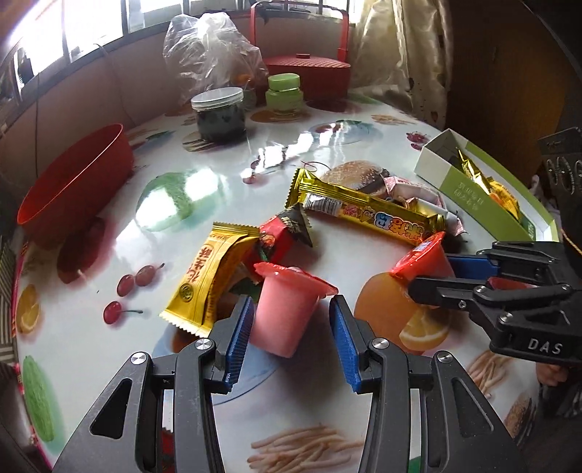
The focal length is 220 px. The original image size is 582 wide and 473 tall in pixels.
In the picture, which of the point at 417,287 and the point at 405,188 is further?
the point at 405,188

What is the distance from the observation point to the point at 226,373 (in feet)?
0.224

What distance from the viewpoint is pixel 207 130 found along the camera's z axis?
25.3cm

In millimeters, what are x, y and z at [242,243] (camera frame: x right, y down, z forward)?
(-31, -1, 145)

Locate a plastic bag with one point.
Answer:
(215, 55)

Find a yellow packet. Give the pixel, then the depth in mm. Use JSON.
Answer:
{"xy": [211, 277], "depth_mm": 125}

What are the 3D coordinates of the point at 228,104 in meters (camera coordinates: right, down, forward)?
(-0.076, -0.175, 0.233)

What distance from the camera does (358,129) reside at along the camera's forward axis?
0.289 meters

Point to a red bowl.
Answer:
[76, 182]

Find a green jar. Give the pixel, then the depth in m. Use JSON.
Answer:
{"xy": [284, 91], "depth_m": 0.287}

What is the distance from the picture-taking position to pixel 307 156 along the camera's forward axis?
236 millimetres

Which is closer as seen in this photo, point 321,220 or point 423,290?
point 423,290

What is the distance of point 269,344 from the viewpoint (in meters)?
0.104

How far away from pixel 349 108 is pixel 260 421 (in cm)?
44.9

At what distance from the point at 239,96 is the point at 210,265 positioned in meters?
0.232

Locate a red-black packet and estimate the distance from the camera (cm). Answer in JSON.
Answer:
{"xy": [284, 233], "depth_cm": 14.8}

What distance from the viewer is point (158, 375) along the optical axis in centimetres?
6.1

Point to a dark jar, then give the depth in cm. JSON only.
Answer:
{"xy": [218, 116], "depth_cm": 24.2}

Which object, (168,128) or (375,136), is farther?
(168,128)

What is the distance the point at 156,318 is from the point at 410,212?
0.660 ft

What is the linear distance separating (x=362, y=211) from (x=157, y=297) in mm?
165

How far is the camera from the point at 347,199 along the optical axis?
6.46 inches

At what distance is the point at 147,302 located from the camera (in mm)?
135
